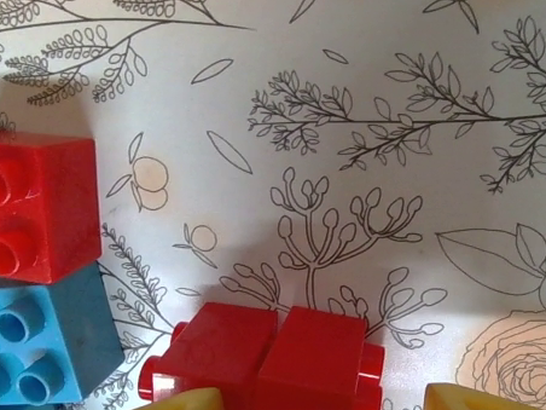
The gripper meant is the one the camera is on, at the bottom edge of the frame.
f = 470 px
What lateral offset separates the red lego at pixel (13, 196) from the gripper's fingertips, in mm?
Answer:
66 mm to the left
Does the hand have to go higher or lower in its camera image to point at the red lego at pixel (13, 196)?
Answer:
up
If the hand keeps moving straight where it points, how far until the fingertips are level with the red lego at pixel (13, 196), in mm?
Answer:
approximately 23 mm
